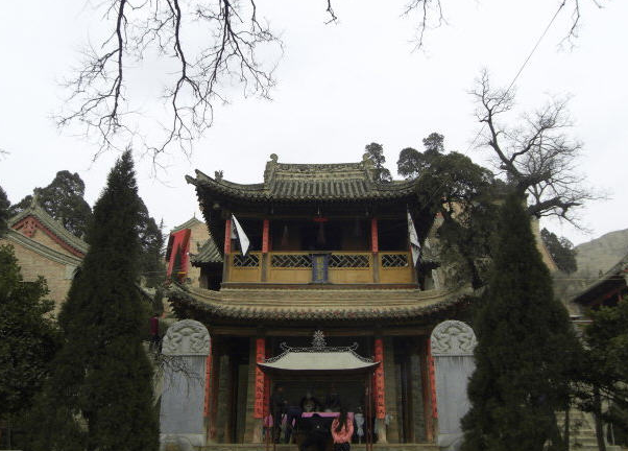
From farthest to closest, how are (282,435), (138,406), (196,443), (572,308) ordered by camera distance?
(572,308) > (282,435) > (196,443) > (138,406)

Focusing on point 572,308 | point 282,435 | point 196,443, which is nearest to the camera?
point 196,443

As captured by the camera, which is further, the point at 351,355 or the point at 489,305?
the point at 351,355

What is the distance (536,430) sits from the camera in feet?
19.5

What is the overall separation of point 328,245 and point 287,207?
5.75 feet

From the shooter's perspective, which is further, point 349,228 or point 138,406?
point 349,228

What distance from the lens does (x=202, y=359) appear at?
10.8 metres

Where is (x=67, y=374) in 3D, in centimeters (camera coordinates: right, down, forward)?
(-284, 171, 620)

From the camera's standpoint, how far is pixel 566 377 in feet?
21.5

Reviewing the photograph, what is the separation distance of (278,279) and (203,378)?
13.5 ft

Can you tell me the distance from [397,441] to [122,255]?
34.1 ft

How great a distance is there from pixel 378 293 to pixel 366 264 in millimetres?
933

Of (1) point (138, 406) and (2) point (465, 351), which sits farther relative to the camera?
(2) point (465, 351)

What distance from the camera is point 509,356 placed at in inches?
251

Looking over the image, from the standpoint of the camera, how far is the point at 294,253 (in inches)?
567

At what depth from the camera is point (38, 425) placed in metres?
6.11

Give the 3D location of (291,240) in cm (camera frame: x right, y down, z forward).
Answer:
(-65, 44, 1553)

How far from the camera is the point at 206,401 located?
11.6 metres

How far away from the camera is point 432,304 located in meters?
12.8

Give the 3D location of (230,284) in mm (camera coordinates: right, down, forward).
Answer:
(-2209, 1550, 14164)

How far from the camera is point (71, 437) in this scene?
231 inches

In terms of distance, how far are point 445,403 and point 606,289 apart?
45.9ft

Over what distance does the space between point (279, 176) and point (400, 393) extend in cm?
757
